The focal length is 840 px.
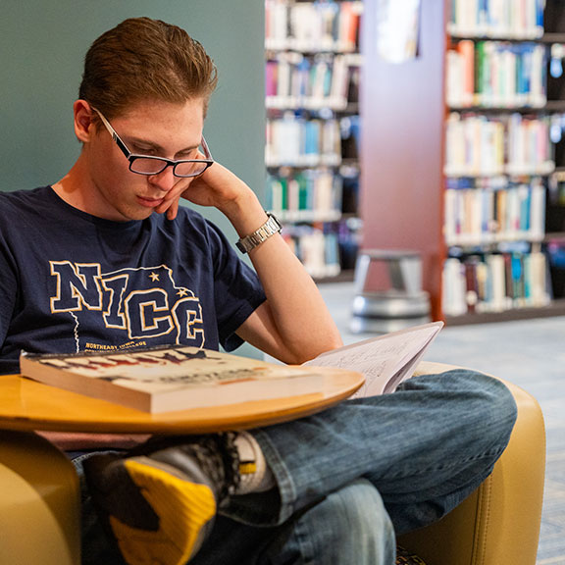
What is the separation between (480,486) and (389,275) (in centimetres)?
337

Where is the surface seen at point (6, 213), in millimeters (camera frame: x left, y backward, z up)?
(413, -1251, 103)

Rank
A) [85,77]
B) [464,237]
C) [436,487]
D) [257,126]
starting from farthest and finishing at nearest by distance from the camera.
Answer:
[464,237] > [257,126] > [85,77] > [436,487]

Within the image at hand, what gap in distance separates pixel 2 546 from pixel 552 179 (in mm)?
4697

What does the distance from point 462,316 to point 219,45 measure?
10.9 feet

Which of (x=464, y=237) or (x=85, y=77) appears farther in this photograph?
(x=464, y=237)

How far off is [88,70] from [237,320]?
49 centimetres

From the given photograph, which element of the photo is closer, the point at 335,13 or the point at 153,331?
the point at 153,331

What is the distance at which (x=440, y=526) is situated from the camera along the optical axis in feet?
3.91

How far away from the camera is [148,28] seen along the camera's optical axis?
4.16ft

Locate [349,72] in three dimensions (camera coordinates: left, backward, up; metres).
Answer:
(-0.50, -6.22, 1.57)

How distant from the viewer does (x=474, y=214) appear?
15.6 ft

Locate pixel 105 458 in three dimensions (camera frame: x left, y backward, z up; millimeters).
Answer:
(187, -886, -186)

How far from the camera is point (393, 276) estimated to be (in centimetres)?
445

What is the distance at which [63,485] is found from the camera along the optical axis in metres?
0.85

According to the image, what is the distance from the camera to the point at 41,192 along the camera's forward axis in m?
1.32

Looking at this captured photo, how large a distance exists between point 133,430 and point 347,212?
5724mm

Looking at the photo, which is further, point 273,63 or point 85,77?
point 273,63

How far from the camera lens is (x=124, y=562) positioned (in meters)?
0.99

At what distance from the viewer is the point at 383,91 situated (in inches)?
192

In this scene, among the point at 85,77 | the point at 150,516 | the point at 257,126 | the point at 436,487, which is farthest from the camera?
the point at 257,126

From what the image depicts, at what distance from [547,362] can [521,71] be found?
191 centimetres

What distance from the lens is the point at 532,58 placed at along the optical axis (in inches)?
190
